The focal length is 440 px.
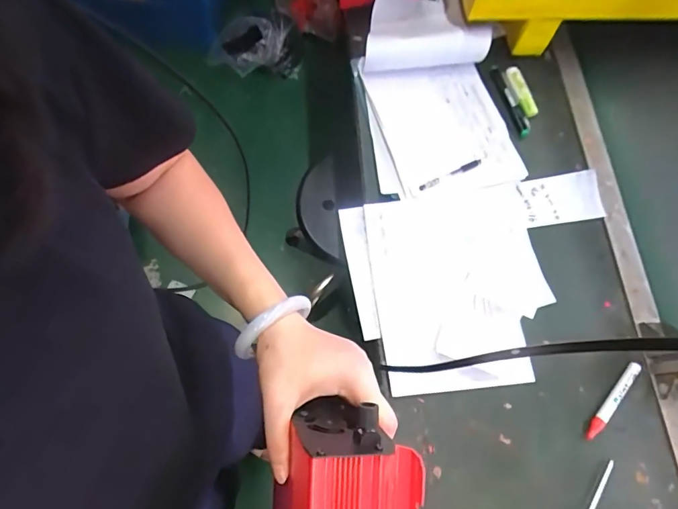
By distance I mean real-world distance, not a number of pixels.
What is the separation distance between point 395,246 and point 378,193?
98 millimetres

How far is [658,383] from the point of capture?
1.997ft

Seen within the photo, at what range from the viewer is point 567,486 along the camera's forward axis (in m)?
0.572

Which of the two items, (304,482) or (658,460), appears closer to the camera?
(304,482)

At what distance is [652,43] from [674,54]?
45 mm

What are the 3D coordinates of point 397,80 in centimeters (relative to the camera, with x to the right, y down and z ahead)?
(10.7, -32.0, 80.3)

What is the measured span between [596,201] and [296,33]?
1095mm

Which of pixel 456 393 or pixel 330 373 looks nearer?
pixel 330 373

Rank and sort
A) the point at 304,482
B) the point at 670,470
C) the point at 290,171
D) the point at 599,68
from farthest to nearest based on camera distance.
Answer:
the point at 290,171, the point at 599,68, the point at 670,470, the point at 304,482

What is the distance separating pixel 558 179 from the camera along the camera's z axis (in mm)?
727

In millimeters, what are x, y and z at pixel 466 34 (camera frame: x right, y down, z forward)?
(217, -374, 742)

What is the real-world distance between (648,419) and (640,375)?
0.193ft

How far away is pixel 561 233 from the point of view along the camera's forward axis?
70.7 cm

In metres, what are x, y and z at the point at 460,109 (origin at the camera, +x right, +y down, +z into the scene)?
(0.214, -0.256, 0.770)

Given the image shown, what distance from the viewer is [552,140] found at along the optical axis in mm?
799

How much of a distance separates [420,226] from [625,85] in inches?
18.99

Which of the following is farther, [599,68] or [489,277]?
[599,68]

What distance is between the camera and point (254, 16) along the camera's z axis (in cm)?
136.6

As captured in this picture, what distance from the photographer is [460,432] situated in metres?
0.598

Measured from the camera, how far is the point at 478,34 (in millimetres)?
745

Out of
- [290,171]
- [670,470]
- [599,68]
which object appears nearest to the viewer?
[670,470]

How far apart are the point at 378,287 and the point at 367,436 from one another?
1.298 feet

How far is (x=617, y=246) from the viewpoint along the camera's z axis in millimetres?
688
